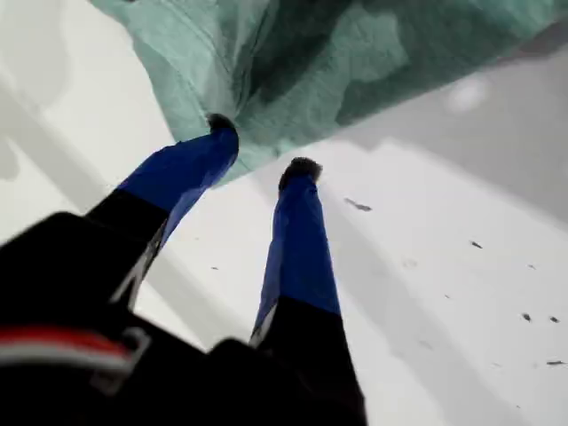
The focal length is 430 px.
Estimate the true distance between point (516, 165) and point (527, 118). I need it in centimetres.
1.9 centimetres.

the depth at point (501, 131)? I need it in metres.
0.156 metres.

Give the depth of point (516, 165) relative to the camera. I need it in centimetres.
16.1 centimetres.

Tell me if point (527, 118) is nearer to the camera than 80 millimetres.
Nope.

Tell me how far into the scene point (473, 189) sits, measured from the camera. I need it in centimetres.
17.5 centimetres.

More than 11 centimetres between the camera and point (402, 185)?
Yep.

